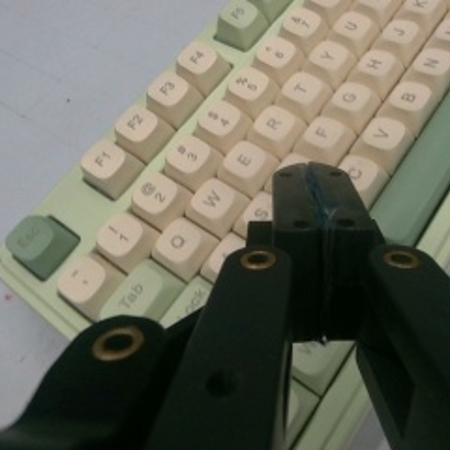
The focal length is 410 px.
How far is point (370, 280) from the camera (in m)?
0.078
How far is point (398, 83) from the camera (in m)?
0.159
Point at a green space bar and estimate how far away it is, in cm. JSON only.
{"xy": [402, 210], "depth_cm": 13.1}
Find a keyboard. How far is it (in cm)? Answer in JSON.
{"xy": [389, 89], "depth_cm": 15.6}
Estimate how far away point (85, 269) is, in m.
0.136
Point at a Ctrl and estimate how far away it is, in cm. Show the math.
Pixel: (40, 242)
Endpoints: (21, 222), (61, 261)
Apparent size = sqrt((61 - 21)^2 + (261 - 222)^2) = 56 px
Physical size ≈ 2.0 cm
Depth = focal length * physical size / apparent size = 410 * 2.0 / 56 = 14.6 cm
